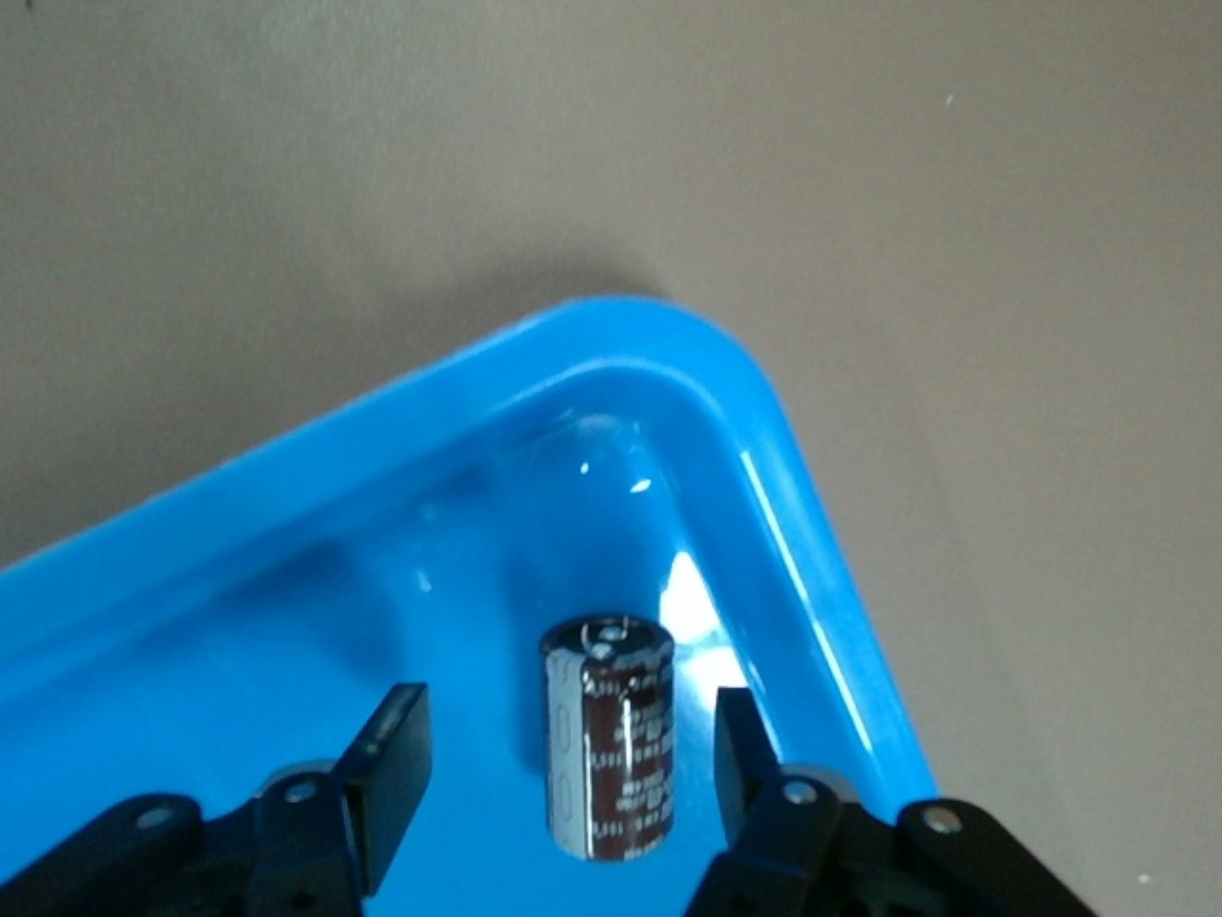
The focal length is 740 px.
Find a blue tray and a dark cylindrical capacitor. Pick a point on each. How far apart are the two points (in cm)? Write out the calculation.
Blue tray: pixel (600, 459), depth: about 17.0 cm
Dark cylindrical capacitor: pixel (608, 663), depth: about 15.2 cm
Difference across the image: about 4.2 cm
Depth difference = 17.0 - 15.2 = 1.8 cm
Straight-line distance = sqrt(difference across the image^2 + depth difference^2) = sqrt(4.2^2 + 1.8^2) = 4.6 cm
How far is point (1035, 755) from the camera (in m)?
0.210
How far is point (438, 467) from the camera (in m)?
0.158
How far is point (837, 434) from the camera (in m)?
0.183
